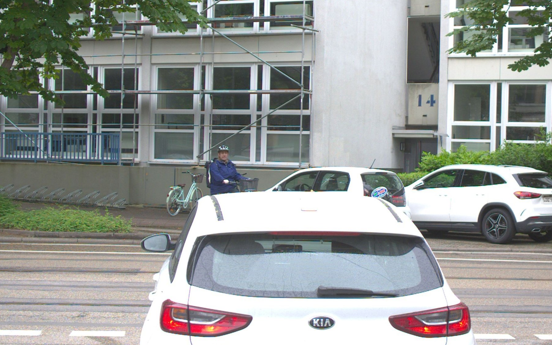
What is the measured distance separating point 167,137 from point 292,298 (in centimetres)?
2678

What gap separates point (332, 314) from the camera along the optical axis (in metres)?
4.92

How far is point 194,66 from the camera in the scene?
31.0 m

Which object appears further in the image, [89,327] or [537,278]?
[537,278]

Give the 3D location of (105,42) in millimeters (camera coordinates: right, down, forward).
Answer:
(-5188, -3937, 32111)

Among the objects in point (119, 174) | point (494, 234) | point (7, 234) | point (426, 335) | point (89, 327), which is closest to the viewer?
point (426, 335)

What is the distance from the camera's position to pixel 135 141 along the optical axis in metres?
32.1

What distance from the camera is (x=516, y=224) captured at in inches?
820

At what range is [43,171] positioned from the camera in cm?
3100

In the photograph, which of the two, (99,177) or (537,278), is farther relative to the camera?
(99,177)

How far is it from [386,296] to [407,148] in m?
31.0

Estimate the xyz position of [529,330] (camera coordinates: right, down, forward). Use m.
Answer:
(2.44, 1.51, 10.13)

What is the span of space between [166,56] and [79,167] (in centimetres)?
415

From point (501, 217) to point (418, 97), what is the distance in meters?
15.5

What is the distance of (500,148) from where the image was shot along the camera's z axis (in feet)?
113

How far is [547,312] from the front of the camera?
37.1 feet

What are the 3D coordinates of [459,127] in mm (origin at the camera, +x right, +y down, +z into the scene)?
(6077, -1479, 34867)

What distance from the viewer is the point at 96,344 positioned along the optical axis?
29.7 feet

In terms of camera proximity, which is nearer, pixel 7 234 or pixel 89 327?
pixel 89 327

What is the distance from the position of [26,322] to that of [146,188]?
66.4ft

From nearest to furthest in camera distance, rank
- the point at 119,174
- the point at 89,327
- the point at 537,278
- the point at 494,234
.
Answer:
the point at 89,327 < the point at 537,278 < the point at 494,234 < the point at 119,174

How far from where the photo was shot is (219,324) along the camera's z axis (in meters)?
5.01

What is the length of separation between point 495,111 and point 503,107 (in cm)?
434
